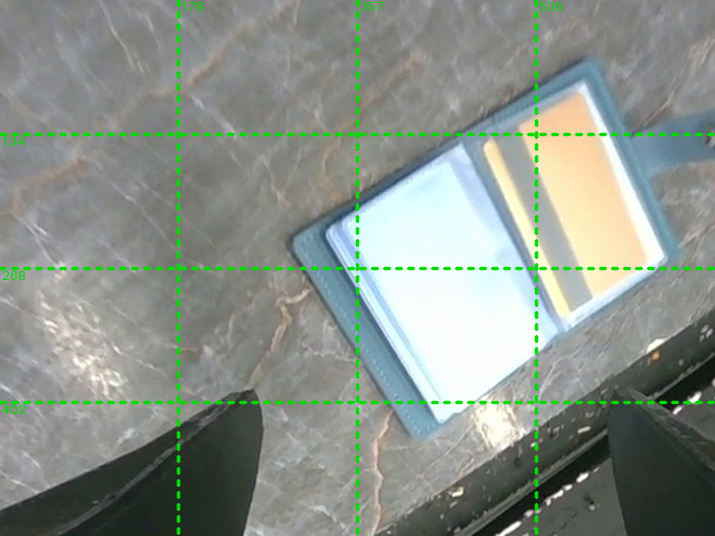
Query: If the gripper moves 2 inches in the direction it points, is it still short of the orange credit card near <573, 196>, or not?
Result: yes
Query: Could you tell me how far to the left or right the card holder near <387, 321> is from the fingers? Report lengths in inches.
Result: 0.8 inches to the left to line up with the card holder near <387, 321>.
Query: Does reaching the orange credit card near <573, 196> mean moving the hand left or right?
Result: Easy: right.
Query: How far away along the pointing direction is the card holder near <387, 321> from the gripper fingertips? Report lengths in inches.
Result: Something like 3.7 inches.
